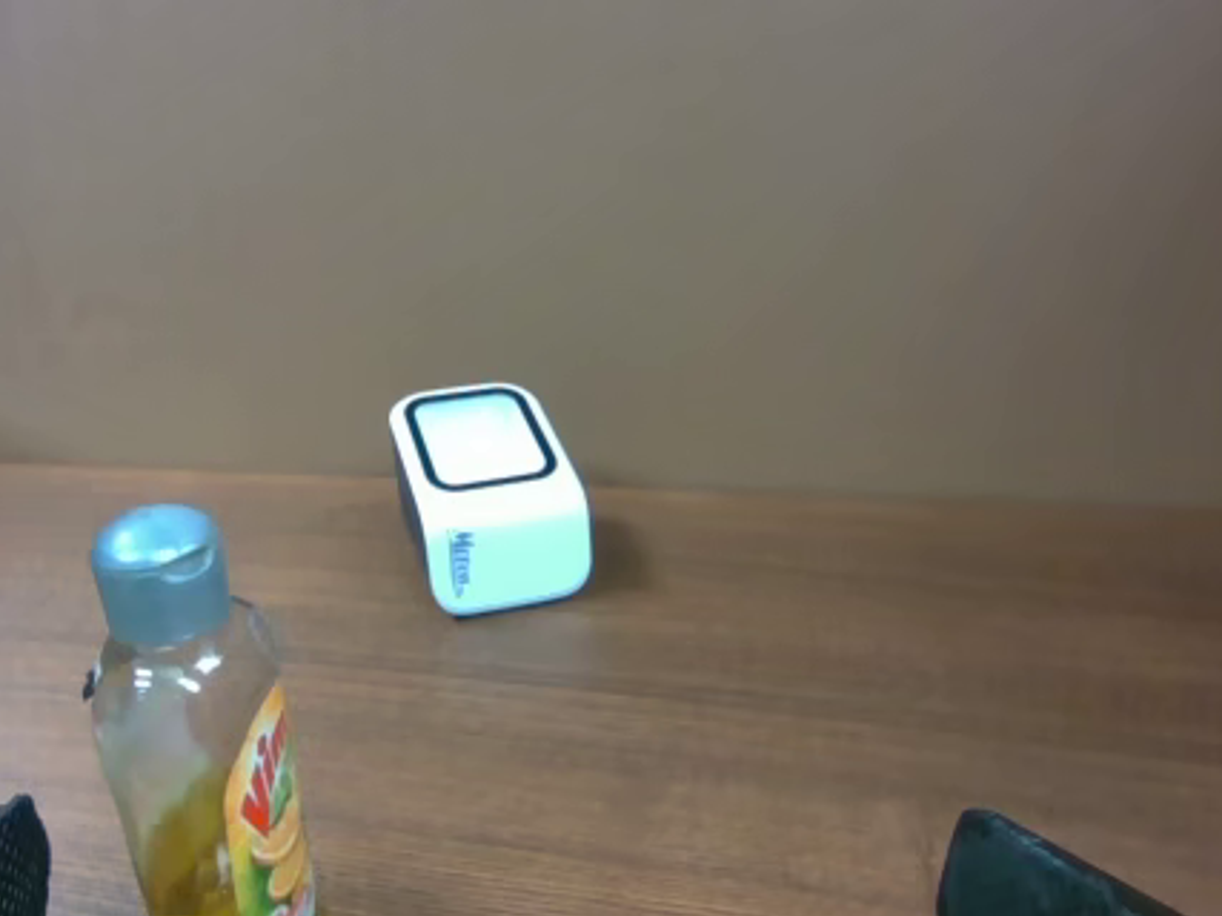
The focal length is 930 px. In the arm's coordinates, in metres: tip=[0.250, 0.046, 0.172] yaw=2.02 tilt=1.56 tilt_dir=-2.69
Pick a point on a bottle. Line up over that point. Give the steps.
Bottle: at (190, 705)
Going straight down, the gripper lands: below the image
Gap right in the image: about -0.078 m
Gap up in the image: about 0.113 m
Image right, in the arm's axes = (cos(yaw), sin(yaw)) = (cos(2.02), sin(2.02)) = (-0.434, 0.901)
Image up, in the arm's axes = (-sin(yaw), cos(yaw)) = (-0.901, -0.434)
Move = gap right * image right + gap up * image up = -0.078 * (-0.434, 0.901) + 0.113 * (-0.901, -0.434) = (-0.068, -0.119) m
New position = tip + move = (0.250, 0.046) + (-0.068, -0.119) = (0.182, -0.073) m
Distance to move = sqrt((-0.068)^2 + (-0.119)^2) = 0.137 m
Already lined up (within 0.02 m)? 0.137 >= 0.02, so no
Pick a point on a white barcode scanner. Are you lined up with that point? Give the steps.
White barcode scanner: at (493, 496)
Going straight down, the gripper lands: below the image
Gap right in the image: about -0.009 m
Gap up in the image: about 0.370 m
Image right, in the arm's axes = (cos(yaw), sin(yaw)) = (cos(2.02), sin(2.02)) = (-0.434, 0.901)
Image up, in the arm's axes = (-sin(yaw), cos(yaw)) = (-0.901, -0.434)
Move = gap right * image right + gap up * image up = -0.009 * (-0.434, 0.901) + 0.370 * (-0.901, -0.434) = (-0.329, -0.169) m
New position = tip + move = (0.250, 0.046) + (-0.329, -0.169) = (-0.079, -0.123) m
Distance to move = sqrt((-0.329)^2 + (-0.169)^2) = 0.370 m
Lined up (within 0.02 m)? 0.370 >= 0.02, so no
